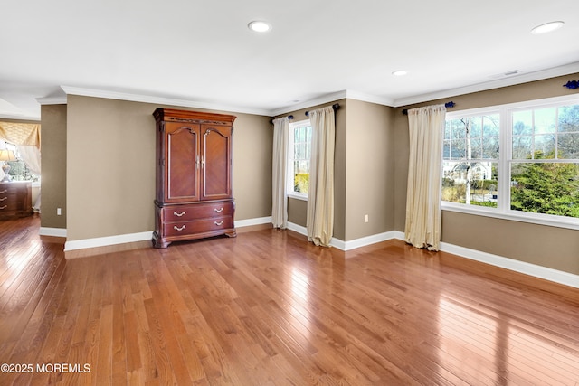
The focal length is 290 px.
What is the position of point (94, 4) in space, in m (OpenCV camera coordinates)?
(-1.32, -1.27, 1.97)

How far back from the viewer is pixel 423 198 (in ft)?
14.6

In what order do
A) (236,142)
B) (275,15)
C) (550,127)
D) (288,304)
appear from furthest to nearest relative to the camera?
(236,142)
(550,127)
(288,304)
(275,15)

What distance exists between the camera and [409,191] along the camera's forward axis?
15.3ft

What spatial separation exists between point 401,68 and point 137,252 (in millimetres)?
4242

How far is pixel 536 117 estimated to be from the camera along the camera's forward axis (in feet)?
11.3

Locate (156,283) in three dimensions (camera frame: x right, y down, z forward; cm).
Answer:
(-144, 98, 316)

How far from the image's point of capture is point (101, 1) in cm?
193

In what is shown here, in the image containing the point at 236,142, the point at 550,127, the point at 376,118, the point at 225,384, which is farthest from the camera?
the point at 236,142

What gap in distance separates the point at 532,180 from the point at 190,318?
13.4 feet

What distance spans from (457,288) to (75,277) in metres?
4.20

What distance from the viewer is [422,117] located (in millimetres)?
4414

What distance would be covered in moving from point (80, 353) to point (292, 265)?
7.56 ft

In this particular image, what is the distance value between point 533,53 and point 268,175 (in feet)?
14.6

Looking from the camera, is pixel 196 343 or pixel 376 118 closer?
pixel 196 343

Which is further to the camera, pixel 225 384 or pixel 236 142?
pixel 236 142

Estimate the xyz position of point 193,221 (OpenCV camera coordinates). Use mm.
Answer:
(-1549, 465, 4680)

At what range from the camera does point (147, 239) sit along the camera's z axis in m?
4.86

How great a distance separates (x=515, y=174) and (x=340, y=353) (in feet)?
10.6

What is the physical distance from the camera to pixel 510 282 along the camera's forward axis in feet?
10.6

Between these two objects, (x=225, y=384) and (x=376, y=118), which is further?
(x=376, y=118)

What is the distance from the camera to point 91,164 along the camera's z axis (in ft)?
14.4

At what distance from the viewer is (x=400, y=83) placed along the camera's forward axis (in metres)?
3.85
